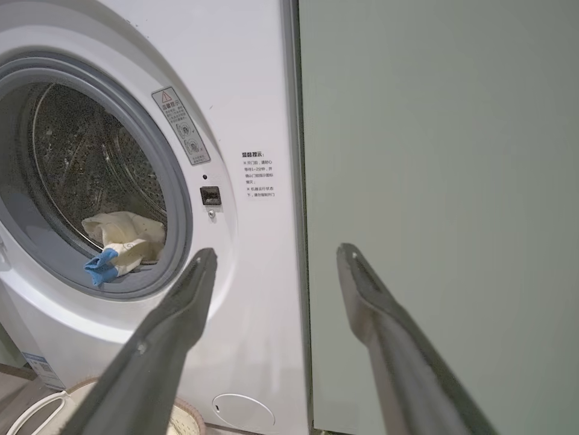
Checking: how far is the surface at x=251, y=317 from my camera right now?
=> ~0.387 meters
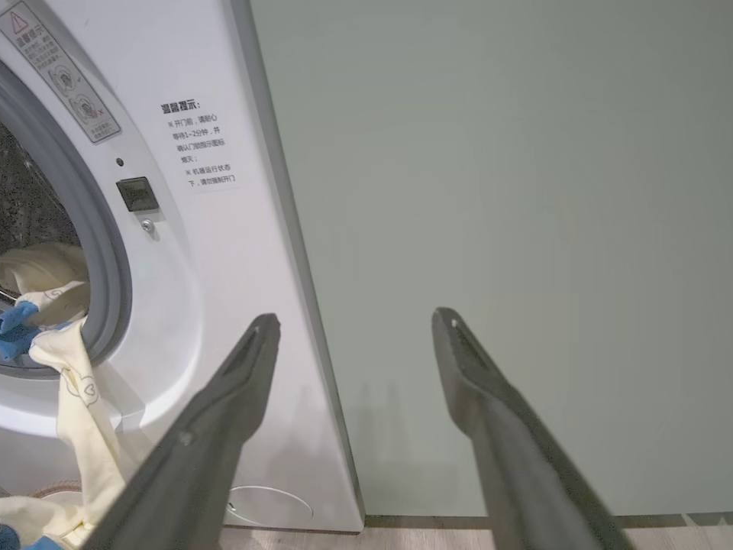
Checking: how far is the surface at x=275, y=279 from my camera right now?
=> ~0.258 meters
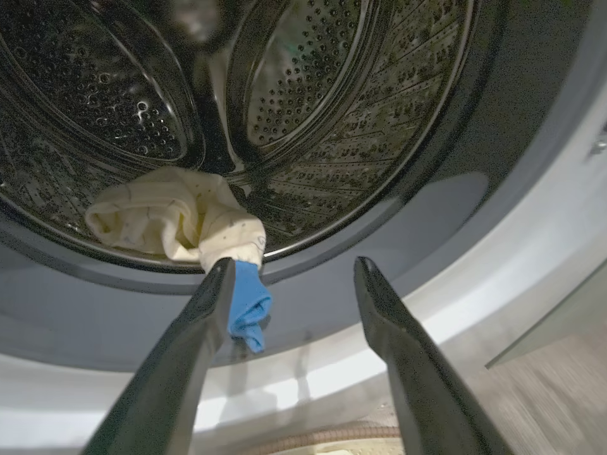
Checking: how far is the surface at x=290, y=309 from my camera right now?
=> ~0.243 meters
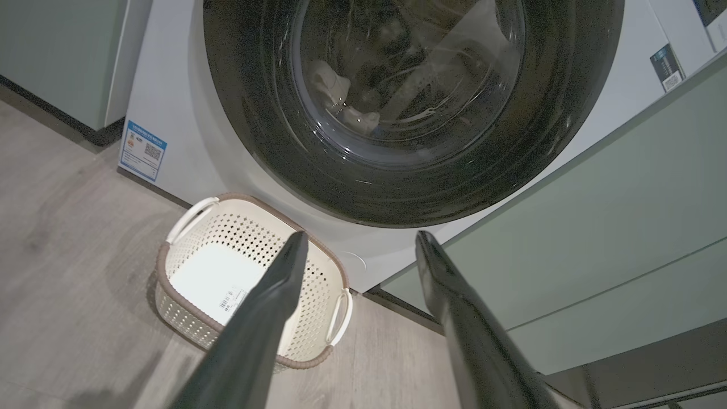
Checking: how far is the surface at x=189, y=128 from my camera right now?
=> ~0.451 meters
